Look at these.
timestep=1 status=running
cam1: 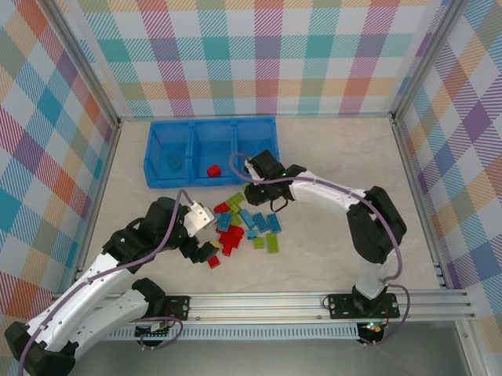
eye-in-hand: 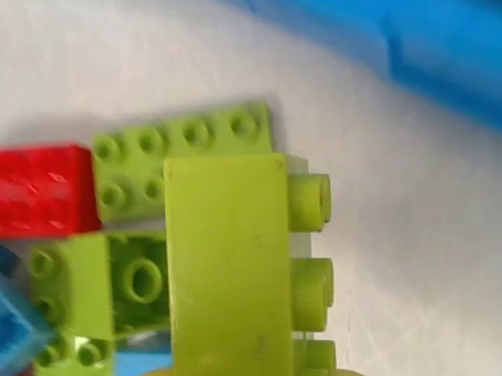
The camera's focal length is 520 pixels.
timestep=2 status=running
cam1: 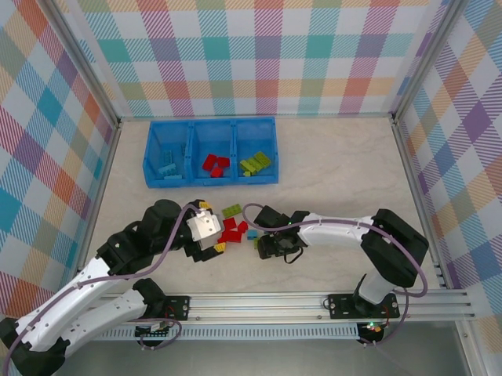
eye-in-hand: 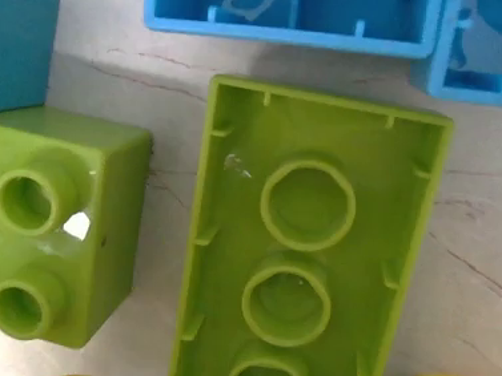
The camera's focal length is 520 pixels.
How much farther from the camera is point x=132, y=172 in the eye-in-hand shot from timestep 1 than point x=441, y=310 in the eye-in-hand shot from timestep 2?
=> 9.4 centimetres
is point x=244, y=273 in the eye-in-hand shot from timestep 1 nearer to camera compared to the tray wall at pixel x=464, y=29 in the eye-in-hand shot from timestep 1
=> yes
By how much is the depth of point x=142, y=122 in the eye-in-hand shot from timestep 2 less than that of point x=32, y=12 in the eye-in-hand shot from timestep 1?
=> 11.8 centimetres
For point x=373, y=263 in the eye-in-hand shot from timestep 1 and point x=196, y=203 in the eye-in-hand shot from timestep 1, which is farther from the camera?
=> point x=373, y=263 in the eye-in-hand shot from timestep 1
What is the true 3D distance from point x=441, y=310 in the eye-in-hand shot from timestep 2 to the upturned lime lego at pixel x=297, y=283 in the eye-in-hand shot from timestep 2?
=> 2.5 centimetres
